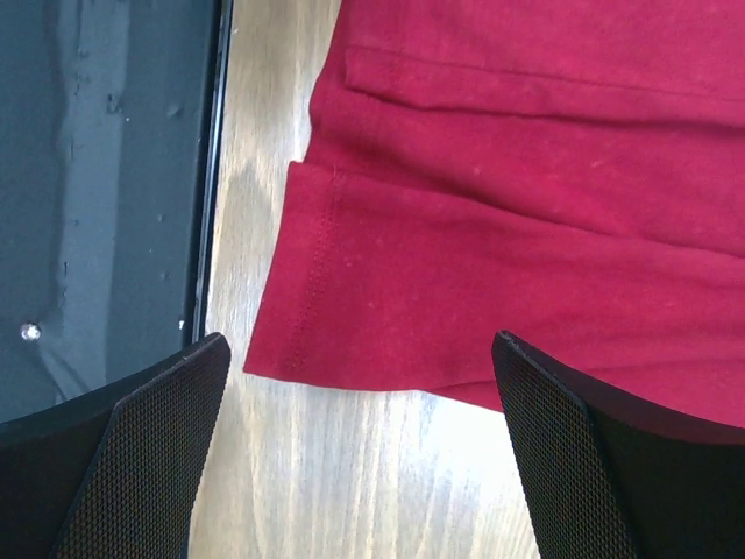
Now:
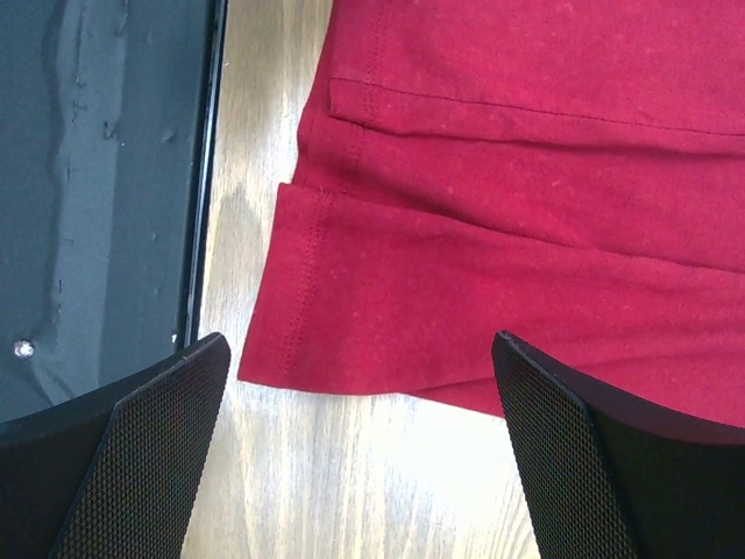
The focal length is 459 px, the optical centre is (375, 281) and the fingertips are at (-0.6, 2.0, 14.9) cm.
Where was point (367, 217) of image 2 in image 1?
[384, 199]
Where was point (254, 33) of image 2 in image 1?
out of view
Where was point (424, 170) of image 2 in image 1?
[448, 148]
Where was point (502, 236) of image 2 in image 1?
[533, 223]
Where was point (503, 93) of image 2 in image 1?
[539, 61]
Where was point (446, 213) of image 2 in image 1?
[471, 196]
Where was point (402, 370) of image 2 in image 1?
[419, 366]
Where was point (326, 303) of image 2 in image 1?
[339, 292]
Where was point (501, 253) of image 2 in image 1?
[531, 241]
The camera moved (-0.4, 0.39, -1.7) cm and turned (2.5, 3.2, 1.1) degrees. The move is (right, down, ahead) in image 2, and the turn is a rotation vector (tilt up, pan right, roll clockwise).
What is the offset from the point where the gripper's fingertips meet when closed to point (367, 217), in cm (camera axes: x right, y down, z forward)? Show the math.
In image 1: (384, 199)
Lens distortion: small
Corrected for the turn = (384, 199) rotated by (-2.5, -3.2, -1.1) degrees = (357, 220)
Parallax in x = 357 - 367 = -10 px
Pixels from centre = 357 - 375 = -18 px
Depth = (focal length * move right - pixels from centre * move ahead) / parallax = (459 * (-0.4) - (-18) * (-1.7)) / (-10) = (-183.6 - 30.6) / (-10) = -214.2 / (-10) = 21.4 cm
Right of the camera = (x - centre x) * depth / focal length = (367 - 375) * 21.4 / 459 = -0.4 cm
Down from the camera = (y - centre y) * depth / focal length = (217 - 281) * 21.4 / 459 = -3.0 cm
From the fingertips = (right, down, depth) - fingertips = (-0.4, -3.0, 21.4) - (-0.6, 2.0, 14.9) = (0.2, -5.0, 6.5) cm
Between the fingers? no
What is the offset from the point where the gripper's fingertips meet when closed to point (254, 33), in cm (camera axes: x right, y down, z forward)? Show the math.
In image 1: out of view, so can't triangulate
Depth by eye ~ 22.8 cm
Right of the camera ~ -6.1 cm
Down from the camera ~ -12.5 cm
From the fingertips = (right, down, depth) - fingertips = (-6.1, -12.5, 22.8) - (-0.6, 2.0, 14.9) = (-5.5, -14.5, 7.9) cm
Between the fingers? no
